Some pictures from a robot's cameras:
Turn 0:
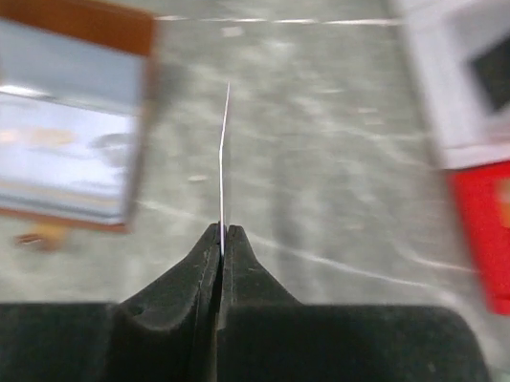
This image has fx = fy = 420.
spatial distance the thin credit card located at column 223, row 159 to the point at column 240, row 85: 6 cm
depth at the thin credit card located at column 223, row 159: 31 cm
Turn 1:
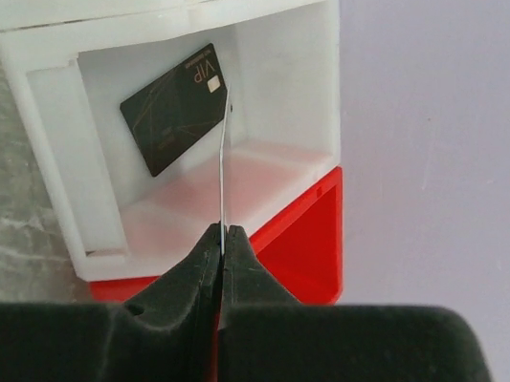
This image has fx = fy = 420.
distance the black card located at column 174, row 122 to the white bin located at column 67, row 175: 10 cm
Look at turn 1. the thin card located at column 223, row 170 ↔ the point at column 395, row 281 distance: 23 cm
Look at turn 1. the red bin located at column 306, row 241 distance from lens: 34 cm
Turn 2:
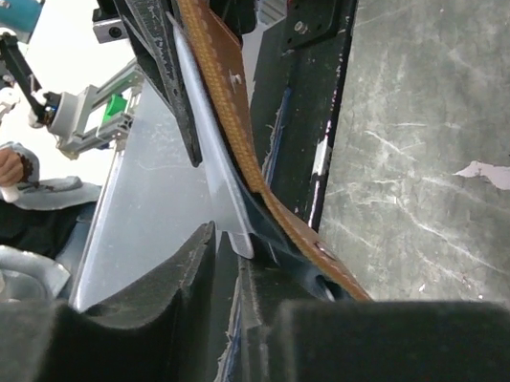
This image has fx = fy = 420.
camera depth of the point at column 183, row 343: 8 cm
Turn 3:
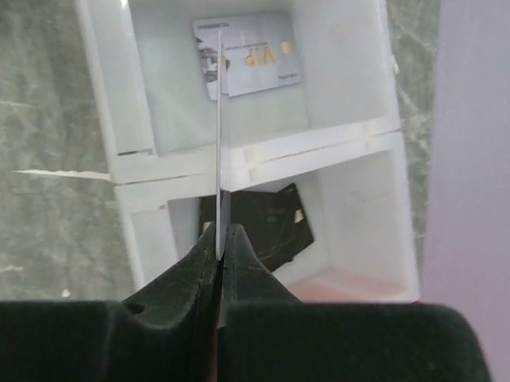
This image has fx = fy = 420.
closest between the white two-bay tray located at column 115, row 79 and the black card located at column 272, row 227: the white two-bay tray
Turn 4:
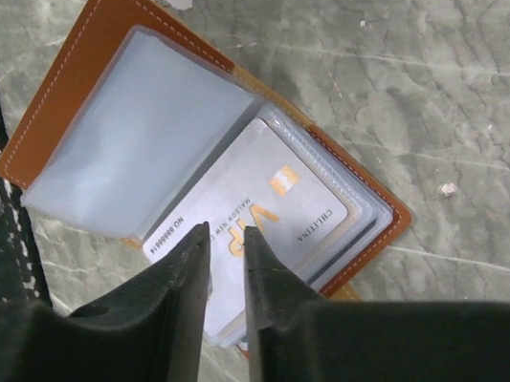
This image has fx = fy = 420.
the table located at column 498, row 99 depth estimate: 16 cm
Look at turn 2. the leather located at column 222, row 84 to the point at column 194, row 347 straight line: 8 cm
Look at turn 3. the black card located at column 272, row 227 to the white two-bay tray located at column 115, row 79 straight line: 16 cm
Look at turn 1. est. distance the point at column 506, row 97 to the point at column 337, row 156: 16 cm
